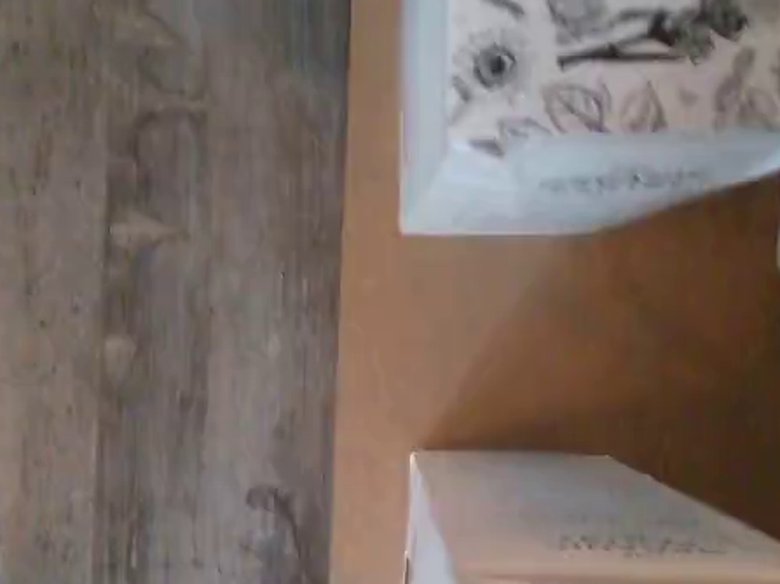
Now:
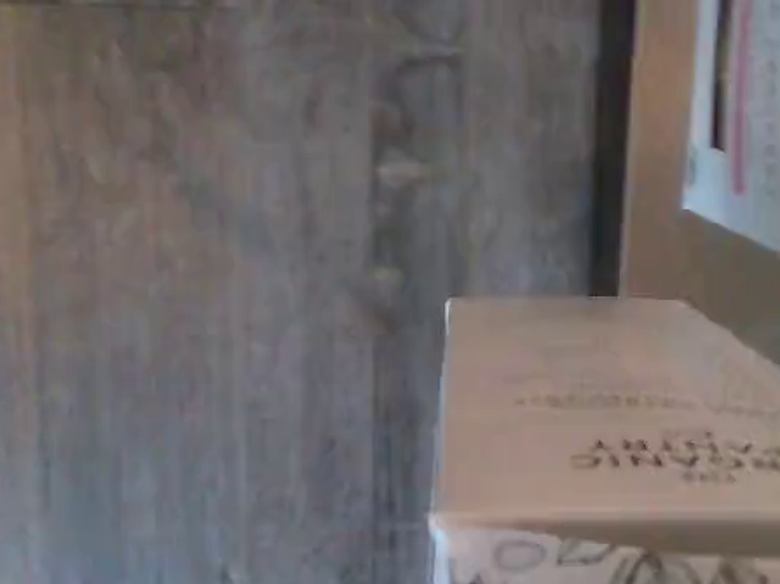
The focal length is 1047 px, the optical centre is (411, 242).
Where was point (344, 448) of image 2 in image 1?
[60, 555]
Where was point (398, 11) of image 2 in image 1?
[138, 64]
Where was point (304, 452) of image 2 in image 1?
[11, 559]
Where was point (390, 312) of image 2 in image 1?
[120, 389]
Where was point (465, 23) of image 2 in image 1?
[208, 78]
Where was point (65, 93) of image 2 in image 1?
out of view
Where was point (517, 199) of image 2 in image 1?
[265, 262]
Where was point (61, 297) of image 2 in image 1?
out of view
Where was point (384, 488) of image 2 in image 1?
out of view
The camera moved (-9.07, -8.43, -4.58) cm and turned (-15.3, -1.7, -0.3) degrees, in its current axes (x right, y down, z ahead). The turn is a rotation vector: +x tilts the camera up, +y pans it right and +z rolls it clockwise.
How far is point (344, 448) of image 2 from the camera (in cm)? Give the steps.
In image 1: (60, 555)
Lens distortion: small
With the camera's turn undone = (60, 555) rotated by (15.3, 1.7, 0.3) degrees = (107, 263)
Parallax in x = 107 − 344 = -237 px
Pixels from centre = 107 − 411 = -304 px
Depth = (focal length × move right − pixels from centre × move ahead) ÷ parallax = (1047 × (-9.07) − (-304) × (-4.58)) ÷ (-237) = (-9496.29 − 1392.32) ÷ (-237) = -10888.61 ÷ (-237) = 45.9 cm
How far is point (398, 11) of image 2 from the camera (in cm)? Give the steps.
In image 1: (138, 64)
Lens distortion: small
With the camera's turn undone = (138, 64) rotated by (15.3, 1.7, 0.3) degrees = (151, -244)
Parallax in y = -244 − 11 = -255 px
Pixels from centre = -244 − 242 = -486 px
Depth = (focal length × move down − pixels from centre × move ahead) ÷ parallax = (1047 × (-8.43) − (-486) × (-4.58)) ÷ (-255) = (-8826.21 − 2225.88) ÷ (-255) = -11052.09 ÷ (-255) = 43.3 cm
